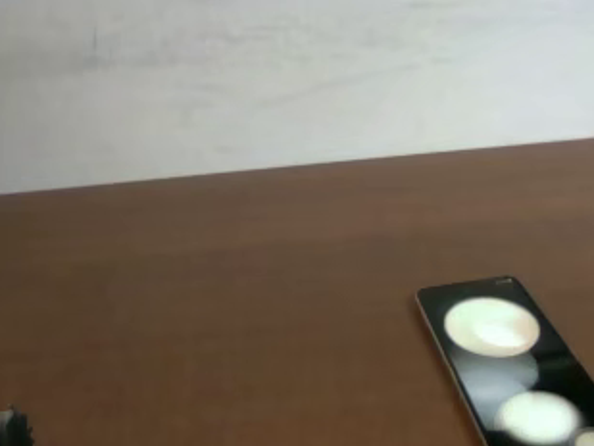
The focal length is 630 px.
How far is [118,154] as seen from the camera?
24.52 inches

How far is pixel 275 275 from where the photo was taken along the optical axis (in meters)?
0.461

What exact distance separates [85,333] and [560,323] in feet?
1.011

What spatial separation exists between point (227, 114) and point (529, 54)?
29.4 centimetres

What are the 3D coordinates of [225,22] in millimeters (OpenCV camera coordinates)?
(-63, -179, 565)

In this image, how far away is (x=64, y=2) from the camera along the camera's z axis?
55.4 centimetres

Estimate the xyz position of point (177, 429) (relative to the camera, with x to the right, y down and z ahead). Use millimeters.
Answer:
(-64, 111, 336)

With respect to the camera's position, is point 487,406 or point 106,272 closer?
point 487,406

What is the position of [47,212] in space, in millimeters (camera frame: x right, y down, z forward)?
(-232, -10, 593)

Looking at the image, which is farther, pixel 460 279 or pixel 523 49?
pixel 523 49

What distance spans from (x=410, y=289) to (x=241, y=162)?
10.39 inches

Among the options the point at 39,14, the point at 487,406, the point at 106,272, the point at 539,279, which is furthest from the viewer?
the point at 39,14

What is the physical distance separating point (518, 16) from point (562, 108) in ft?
0.350

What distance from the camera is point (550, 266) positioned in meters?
0.436

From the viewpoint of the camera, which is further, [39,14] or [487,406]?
[39,14]

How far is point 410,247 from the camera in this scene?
476 millimetres

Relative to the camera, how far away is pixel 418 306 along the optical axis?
1.345ft

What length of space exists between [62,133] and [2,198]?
9.2 centimetres

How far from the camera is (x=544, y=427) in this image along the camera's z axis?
0.988ft

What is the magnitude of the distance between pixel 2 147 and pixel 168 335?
0.320 metres

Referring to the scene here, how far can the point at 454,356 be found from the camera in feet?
1.161

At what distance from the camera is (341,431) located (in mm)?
323

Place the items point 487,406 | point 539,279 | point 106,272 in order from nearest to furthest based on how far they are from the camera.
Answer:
point 487,406
point 539,279
point 106,272
